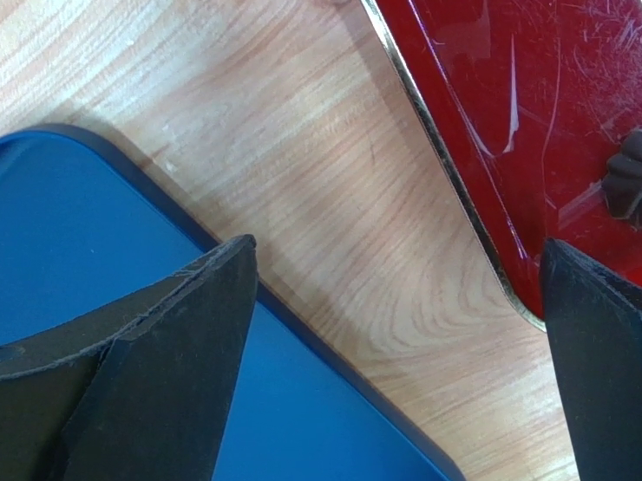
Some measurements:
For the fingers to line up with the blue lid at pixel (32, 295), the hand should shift 11 cm to the left.
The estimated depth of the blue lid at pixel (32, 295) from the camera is 17 cm.
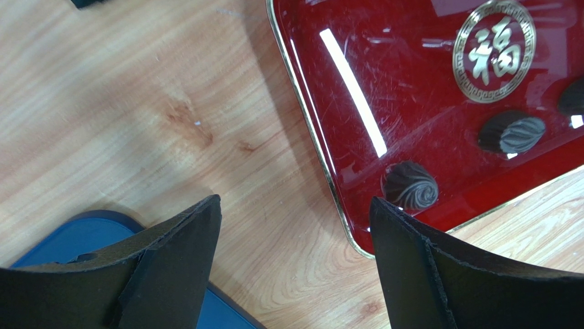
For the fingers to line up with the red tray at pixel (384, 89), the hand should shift 5 cm to the right.
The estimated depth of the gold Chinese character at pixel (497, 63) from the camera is 17 cm.
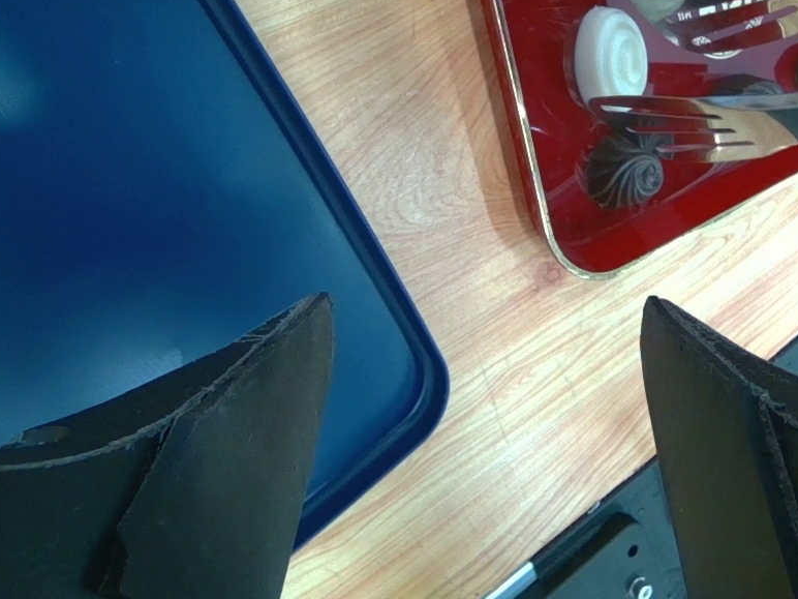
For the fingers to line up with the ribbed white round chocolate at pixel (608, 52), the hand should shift 4 cm to the right.
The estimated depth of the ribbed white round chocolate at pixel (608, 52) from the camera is 24 cm.
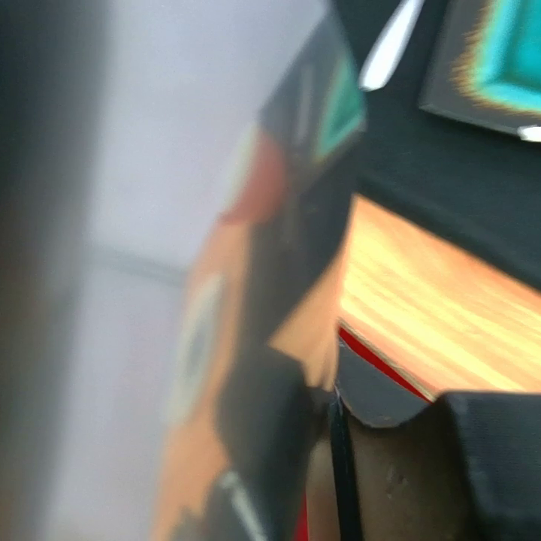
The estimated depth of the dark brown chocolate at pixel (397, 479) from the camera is 4 cm.
